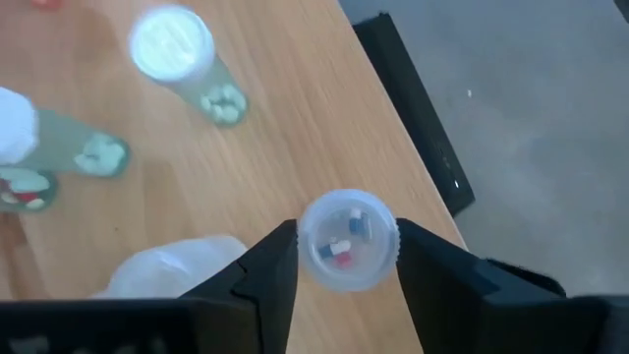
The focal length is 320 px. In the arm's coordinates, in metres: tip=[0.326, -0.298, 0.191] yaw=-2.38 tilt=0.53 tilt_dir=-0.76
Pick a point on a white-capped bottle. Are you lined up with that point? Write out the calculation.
White-capped bottle: at (175, 58)
Spot straight below the gripper: (350, 231)
Error right in the image ~ -0.057 m
Error up in the image ~ 0.055 m
Image right, in the arm's axes = (cos(yaw), sin(yaw)) = (cos(-2.38), sin(-2.38)) = (-0.724, -0.690)
Image up, in the arm's axes = (-sin(yaw), cos(yaw)) = (0.690, -0.724)
Move = error right * image right + error up * image up = -0.057 * (-0.724, -0.690) + 0.055 * (0.690, -0.724) = (0.079, 0.000) m
Target = tip + move = (0.326, -0.298) + (0.079, 0.000) = (0.405, -0.298) m
Length of the move = sqrt(0.079**2 + 0.000**2) = 0.079 m
Lined up (within 0.02 m)? 0.079 >= 0.02, so no
